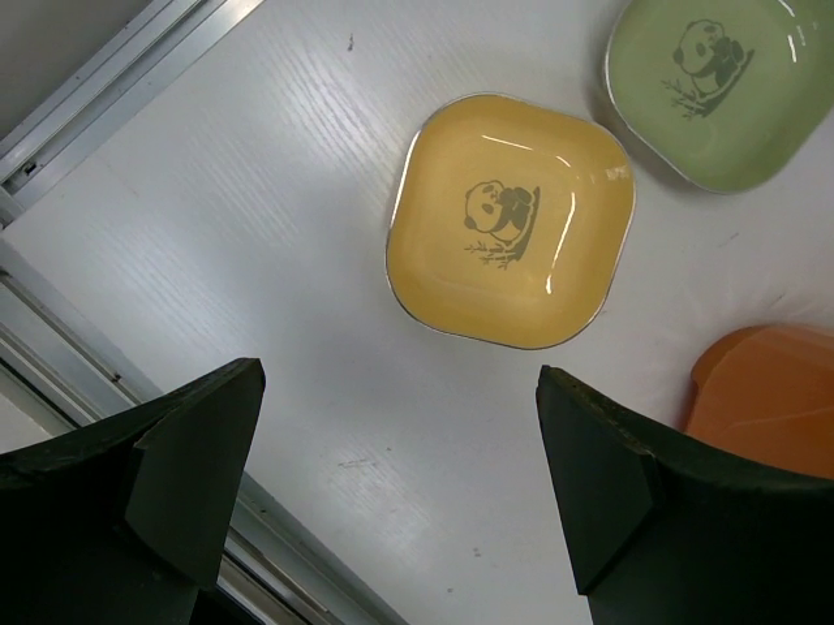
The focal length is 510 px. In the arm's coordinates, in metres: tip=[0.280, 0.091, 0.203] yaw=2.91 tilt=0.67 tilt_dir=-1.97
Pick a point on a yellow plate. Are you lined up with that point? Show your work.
Yellow plate: pixel (514, 211)
Where the gripper would land if it went straight down: (371, 276)
Offset right in the picture ≈ 0.094 m
Offset up in the picture ≈ 0.043 m
Picture right, in the arm's axes = (cos(yaw), sin(yaw)) = (cos(2.91), sin(2.91)) = (-0.973, 0.230)
Picture up, in the arm's axes = (-sin(yaw), cos(yaw)) = (-0.230, -0.973)
Move = offset right × picture right + offset up × picture up = 0.094 × (-0.973, 0.230) + 0.043 × (-0.230, -0.973) = (-0.101, -0.020) m
Goal = tip + move = (0.280, 0.091) + (-0.101, -0.020) = (0.179, 0.071) m
Distance to move = √((-0.101)² + (-0.020)²) = 0.103 m
Lined up (within 0.02 m)? 0.103 ≥ 0.02, so no
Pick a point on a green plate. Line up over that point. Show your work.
Green plate: pixel (722, 83)
Where the gripper would land if it went straight down: (371, 276)
Offset right in the picture ≈ 0.229 m
Offset up in the picture ≈ 0.126 m
Picture right, in the arm's axes = (cos(yaw), sin(yaw)) = (cos(2.91), sin(2.91)) = (-0.973, 0.230)
Picture up, in the arm's axes = (-sin(yaw), cos(yaw)) = (-0.230, -0.973)
Move = offset right × picture right + offset up × picture up = 0.229 × (-0.973, 0.230) + 0.126 × (-0.230, -0.973) = (-0.252, -0.070) m
Goal = tip + move = (0.280, 0.091) + (-0.252, -0.070) = (0.028, 0.021) m
Distance to move = √((-0.252)² + (-0.070)²) = 0.262 m
Lined up already (within 0.02 m)? 0.262 ≥ 0.02, so no
